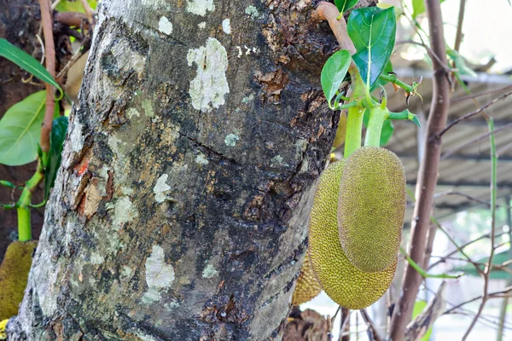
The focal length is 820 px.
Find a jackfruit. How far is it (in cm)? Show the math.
Pixel: (333, 254)
Opposite edges: (321, 176), (358, 309)
Apparent size = √((358 - 321)² + (309 - 176)²) = 138 px
Actual size ≈ 21.5 cm
Depth = focal length × actual size / apparent size = 820 × 21.5 / 138 = 127.8 cm
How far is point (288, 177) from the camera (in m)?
1.276
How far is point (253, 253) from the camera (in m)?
1.294
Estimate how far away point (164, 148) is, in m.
1.262
